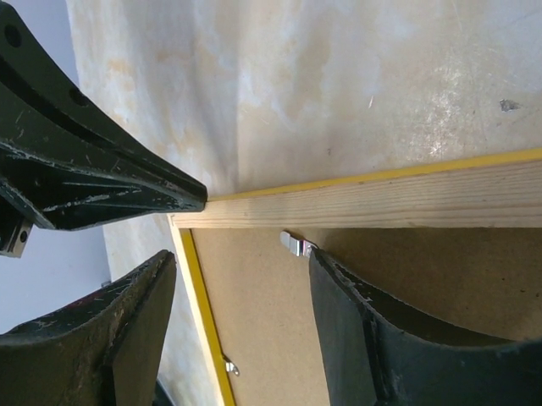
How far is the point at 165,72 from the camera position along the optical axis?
0.243 m

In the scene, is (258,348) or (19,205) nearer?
(19,205)

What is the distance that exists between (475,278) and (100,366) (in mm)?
99

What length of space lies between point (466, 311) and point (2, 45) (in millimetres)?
176

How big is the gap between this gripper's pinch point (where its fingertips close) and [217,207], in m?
0.049

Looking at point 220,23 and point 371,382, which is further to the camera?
point 220,23

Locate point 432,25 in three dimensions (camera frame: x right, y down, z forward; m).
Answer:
(0.046, -0.050, 0.106)

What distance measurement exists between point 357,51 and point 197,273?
17.8 centimetres

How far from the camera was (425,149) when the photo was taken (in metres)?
0.116

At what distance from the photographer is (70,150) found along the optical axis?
14.7 cm

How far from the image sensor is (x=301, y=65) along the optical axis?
0.484 feet

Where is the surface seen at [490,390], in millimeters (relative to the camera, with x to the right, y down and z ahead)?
(27, 23, 46)

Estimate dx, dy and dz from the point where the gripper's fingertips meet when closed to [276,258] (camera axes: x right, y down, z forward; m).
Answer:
(0.014, 0.005, 0.028)

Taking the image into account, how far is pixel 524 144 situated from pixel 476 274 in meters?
0.037

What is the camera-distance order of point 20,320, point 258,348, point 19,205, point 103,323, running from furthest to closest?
point 20,320 → point 258,348 → point 19,205 → point 103,323

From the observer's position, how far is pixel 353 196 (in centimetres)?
11.7

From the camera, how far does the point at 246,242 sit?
0.193 meters

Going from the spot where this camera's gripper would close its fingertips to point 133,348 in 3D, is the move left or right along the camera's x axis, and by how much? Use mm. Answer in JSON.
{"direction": "left", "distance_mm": 24}

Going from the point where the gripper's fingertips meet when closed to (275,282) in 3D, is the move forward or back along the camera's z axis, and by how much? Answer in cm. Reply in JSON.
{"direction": "forward", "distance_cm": 3.3}

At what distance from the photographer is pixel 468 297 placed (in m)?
0.108

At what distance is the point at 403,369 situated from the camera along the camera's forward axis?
0.204ft

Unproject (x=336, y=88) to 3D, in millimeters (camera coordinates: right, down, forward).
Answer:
(24, -42, 137)

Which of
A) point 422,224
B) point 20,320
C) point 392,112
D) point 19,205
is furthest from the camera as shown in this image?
point 20,320

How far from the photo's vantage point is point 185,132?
0.787 feet

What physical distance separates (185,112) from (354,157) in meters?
0.135

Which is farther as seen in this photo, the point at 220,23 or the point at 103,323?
the point at 220,23

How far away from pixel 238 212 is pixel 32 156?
0.089 meters
